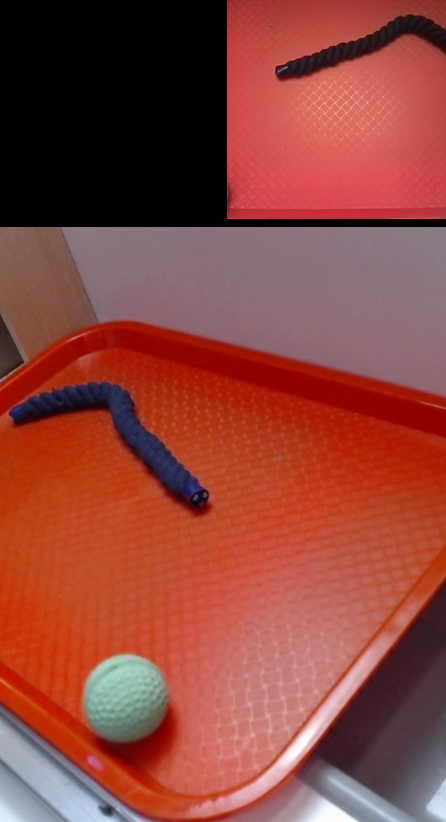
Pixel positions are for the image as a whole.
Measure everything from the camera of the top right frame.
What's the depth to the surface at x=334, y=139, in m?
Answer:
Maybe 0.284 m.
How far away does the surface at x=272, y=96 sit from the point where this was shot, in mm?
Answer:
Roughly 293 mm.
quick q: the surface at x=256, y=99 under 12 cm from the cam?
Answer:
No
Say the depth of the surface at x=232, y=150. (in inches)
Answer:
It's roughly 10.9 in from the lens.
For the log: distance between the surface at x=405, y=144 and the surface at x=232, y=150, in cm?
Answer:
I get 18.6 cm.
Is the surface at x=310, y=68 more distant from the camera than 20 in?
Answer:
No
